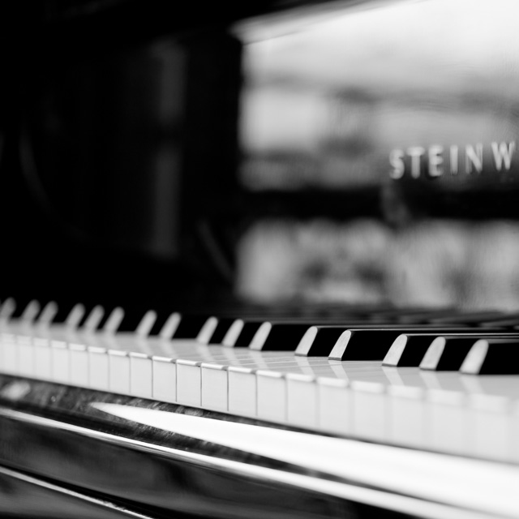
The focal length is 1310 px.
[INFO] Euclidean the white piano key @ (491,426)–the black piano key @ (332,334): 6.7 in
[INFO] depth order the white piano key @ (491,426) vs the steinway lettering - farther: the steinway lettering
